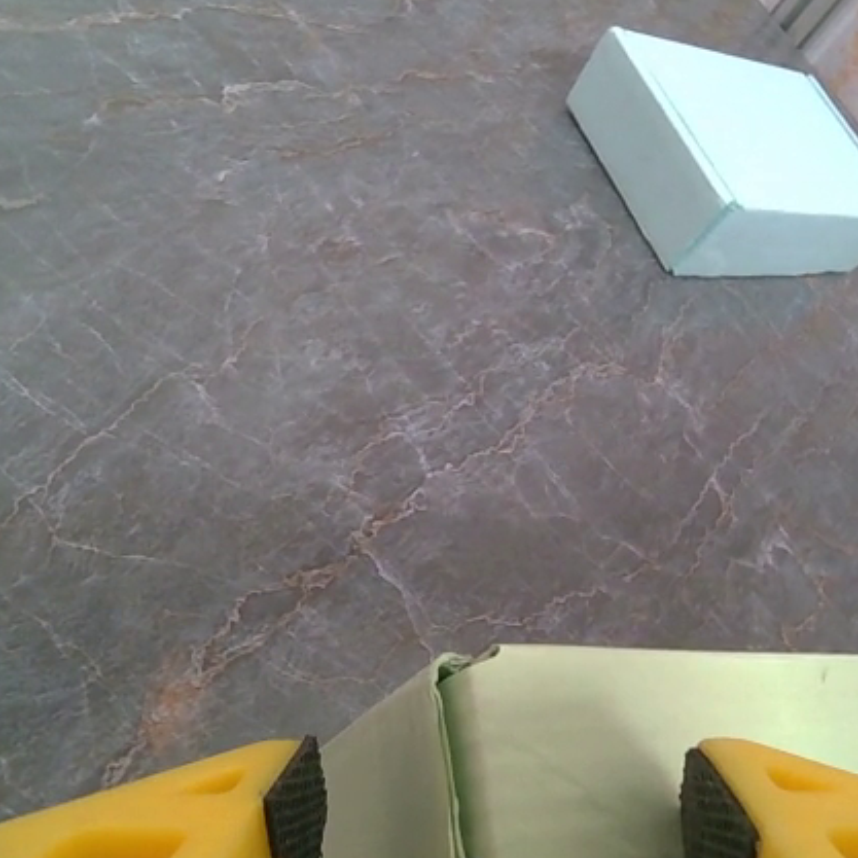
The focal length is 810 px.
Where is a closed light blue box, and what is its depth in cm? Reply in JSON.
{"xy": [749, 159], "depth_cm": 34.3}
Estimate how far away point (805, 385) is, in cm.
35.5
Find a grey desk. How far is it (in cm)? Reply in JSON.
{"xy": [151, 398], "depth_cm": 20.3}
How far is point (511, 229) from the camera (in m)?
0.310
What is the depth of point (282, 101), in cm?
28.4
